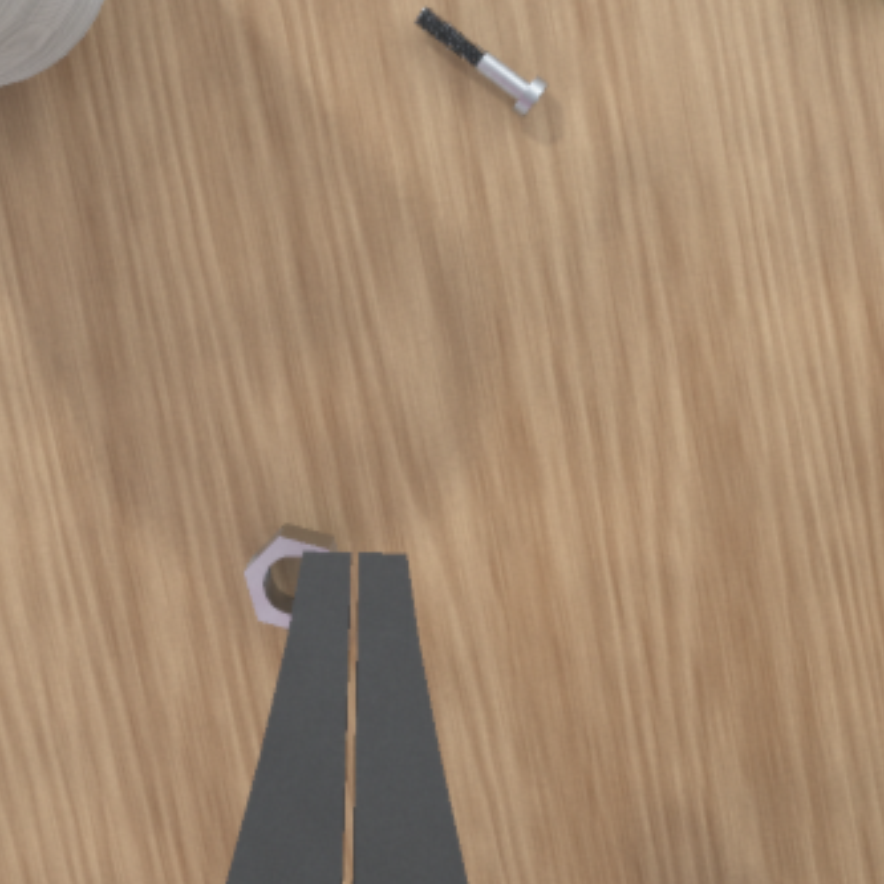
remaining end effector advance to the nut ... 5.9 centimeters
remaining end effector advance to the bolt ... 8.3 centimeters
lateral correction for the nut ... 1.8 centimeters to the left
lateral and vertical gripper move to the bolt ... 2.1 centimeters to the right and 4.8 centimeters up
